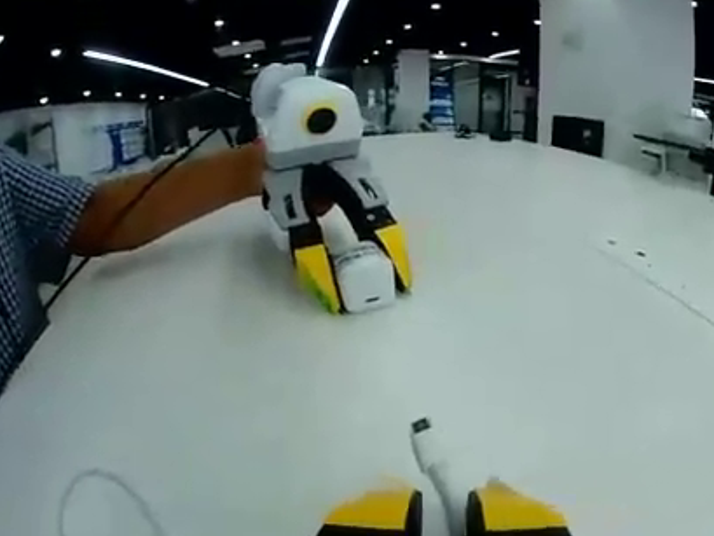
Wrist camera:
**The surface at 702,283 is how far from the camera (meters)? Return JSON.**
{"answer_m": 0.22}

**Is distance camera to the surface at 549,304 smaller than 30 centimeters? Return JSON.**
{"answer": true}

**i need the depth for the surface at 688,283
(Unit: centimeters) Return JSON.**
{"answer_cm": 22}

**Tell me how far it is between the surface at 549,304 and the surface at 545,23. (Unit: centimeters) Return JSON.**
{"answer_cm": 334}

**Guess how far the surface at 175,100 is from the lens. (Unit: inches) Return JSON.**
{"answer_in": 219}

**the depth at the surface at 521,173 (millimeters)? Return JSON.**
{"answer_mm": 641}

